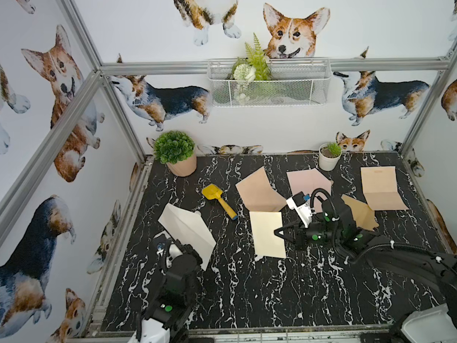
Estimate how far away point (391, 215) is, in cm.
103.7
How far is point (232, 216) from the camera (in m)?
1.017
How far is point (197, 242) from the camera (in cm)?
94.3
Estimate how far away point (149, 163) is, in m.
1.238
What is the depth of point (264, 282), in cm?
88.1
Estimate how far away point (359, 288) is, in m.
0.868
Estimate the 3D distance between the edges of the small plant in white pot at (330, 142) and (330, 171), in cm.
13.4
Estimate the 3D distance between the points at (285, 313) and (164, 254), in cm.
42.5
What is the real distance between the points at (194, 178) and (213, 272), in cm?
42.4
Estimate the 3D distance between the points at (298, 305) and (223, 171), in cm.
61.1
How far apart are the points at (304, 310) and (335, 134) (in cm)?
73.3
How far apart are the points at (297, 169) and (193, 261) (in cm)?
66.7
